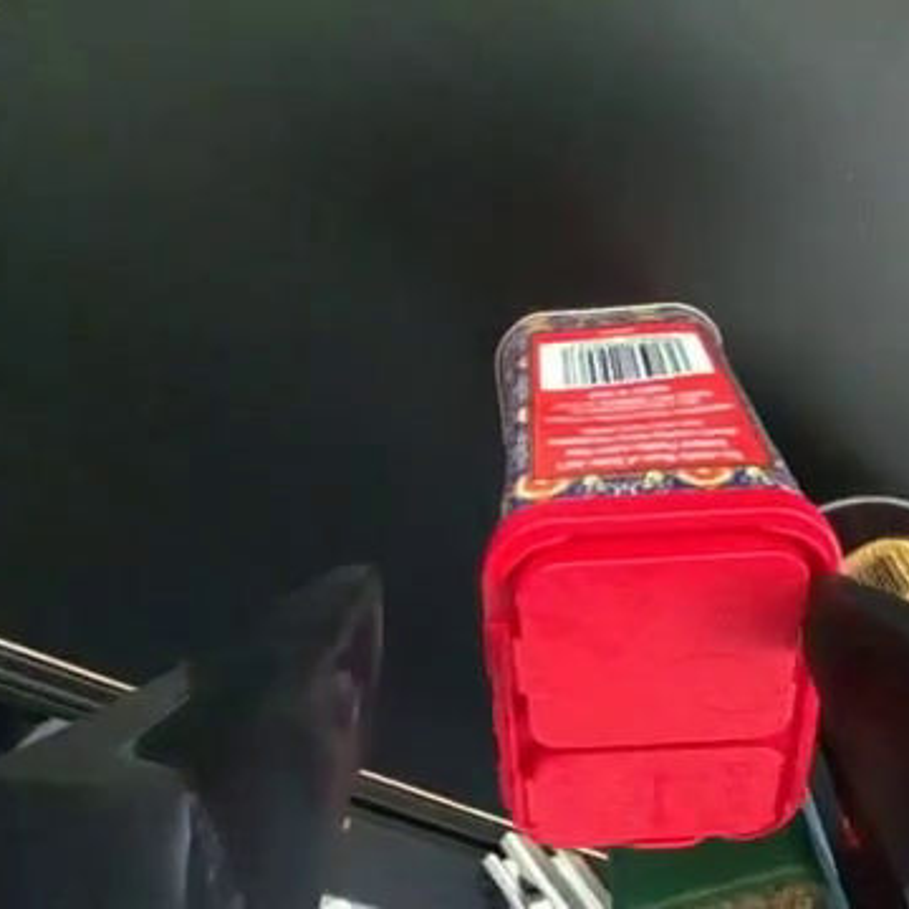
In this picture, how far from the camera is the red spice container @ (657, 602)? Measure in mm. Answer in JSON.
Answer:
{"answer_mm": 102}
Which side of the fingers is the red spice container on, and how far over? Measure in mm. Answer in JSON. Positive means right.
Answer:
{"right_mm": 6}
